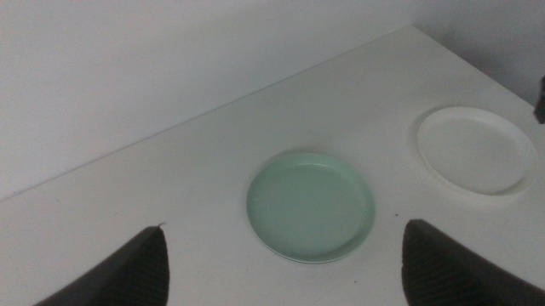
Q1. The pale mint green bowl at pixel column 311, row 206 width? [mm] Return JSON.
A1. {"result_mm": 185}

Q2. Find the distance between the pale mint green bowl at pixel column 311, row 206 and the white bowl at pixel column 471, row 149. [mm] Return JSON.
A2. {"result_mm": 284}

